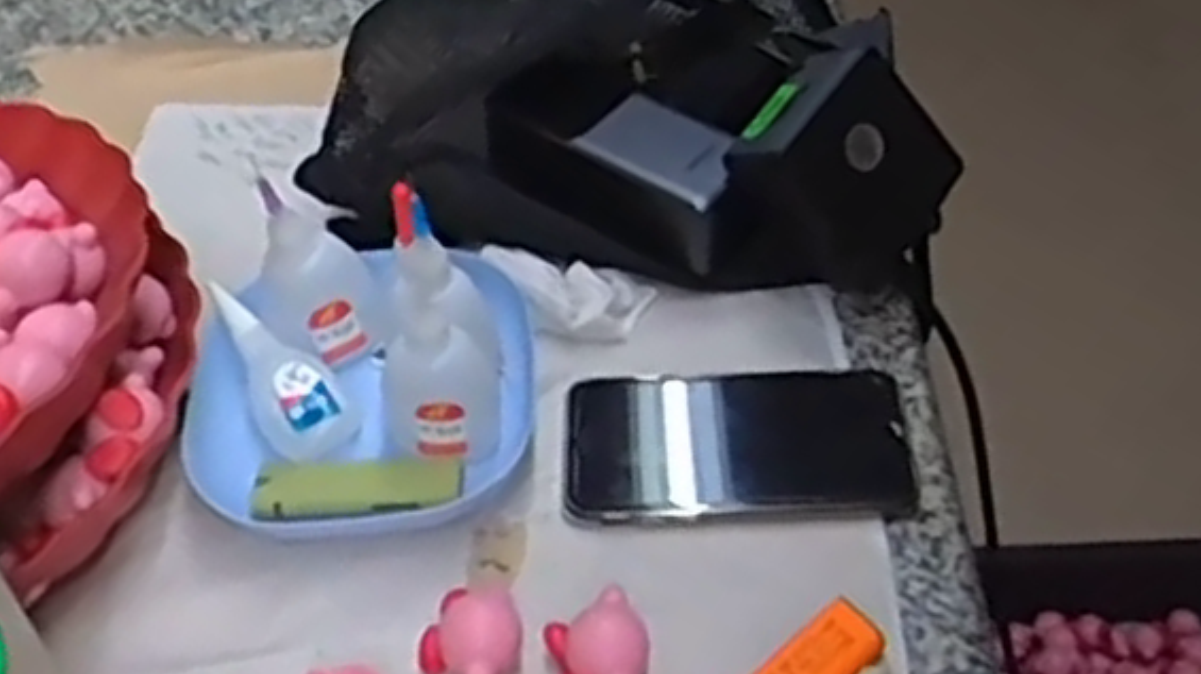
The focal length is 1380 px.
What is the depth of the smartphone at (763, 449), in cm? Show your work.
Edges: (564, 451), (908, 444)
Physical size parallel to the image plane ~ 14.0 cm
Size in pixels = sqrt((908 - 564)**2 + (451 - 444)**2) = 344 px
Distance = focal length * physical size / size in pixels = 1380 * 14.0 / 344 = 56.2 cm
